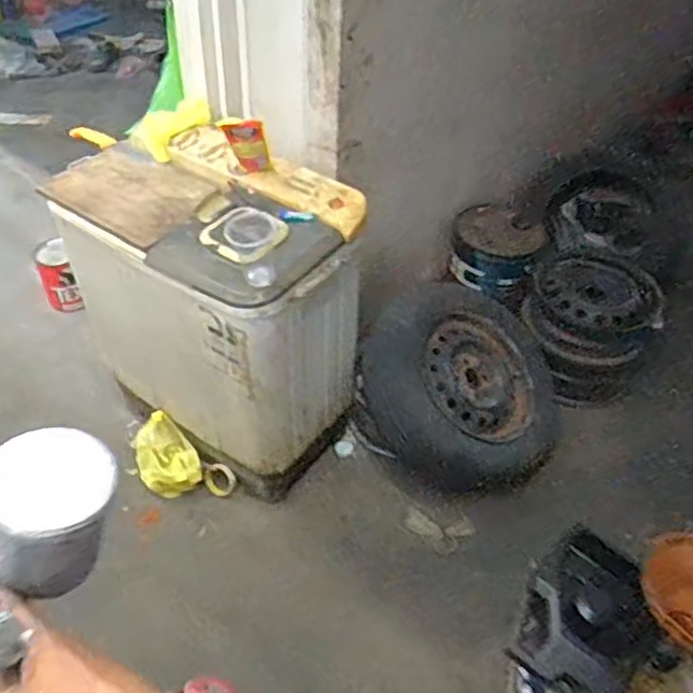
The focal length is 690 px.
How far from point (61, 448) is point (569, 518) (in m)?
1.424

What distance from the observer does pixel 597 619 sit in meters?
1.177

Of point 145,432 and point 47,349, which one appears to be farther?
point 47,349

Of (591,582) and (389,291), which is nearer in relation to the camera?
(591,582)

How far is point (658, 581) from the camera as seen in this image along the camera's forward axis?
113.2 cm

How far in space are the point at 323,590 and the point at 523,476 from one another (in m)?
0.582

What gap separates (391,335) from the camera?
1854 millimetres

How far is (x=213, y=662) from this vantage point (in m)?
1.742

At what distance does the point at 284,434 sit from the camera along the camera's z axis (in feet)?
5.471

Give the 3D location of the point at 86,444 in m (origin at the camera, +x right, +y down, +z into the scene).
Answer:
(-0.180, 0.068, 0.475)

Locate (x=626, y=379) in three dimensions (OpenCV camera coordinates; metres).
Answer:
(0.832, 0.097, 2.047)

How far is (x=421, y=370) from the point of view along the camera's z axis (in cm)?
182.2

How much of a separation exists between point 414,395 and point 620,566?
767mm

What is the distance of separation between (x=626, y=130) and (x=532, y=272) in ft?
1.825

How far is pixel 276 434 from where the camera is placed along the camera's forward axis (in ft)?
5.344

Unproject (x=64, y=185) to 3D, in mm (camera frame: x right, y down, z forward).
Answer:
(-661, -376, 1591)

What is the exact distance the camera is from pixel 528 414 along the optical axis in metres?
1.888

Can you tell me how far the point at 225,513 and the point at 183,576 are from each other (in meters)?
0.189

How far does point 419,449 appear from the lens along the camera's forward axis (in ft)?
6.212

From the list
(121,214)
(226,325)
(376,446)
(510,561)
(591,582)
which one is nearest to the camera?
(591,582)

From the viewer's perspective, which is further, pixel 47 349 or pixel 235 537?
pixel 47 349

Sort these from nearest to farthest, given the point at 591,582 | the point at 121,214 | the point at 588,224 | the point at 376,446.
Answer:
1. the point at 591,582
2. the point at 121,214
3. the point at 376,446
4. the point at 588,224

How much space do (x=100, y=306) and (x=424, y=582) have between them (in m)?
1.048
